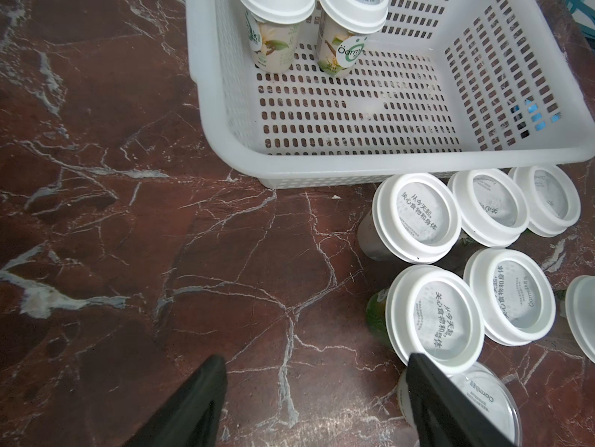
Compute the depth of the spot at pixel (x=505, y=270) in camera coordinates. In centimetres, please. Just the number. 19.4
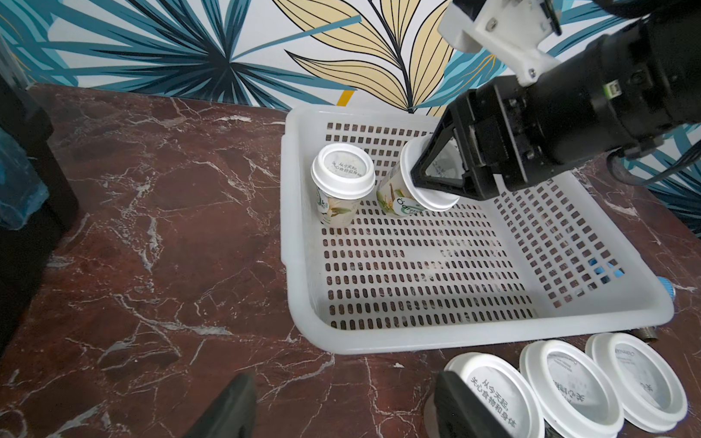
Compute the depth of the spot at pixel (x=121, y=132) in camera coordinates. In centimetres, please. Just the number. 39.3
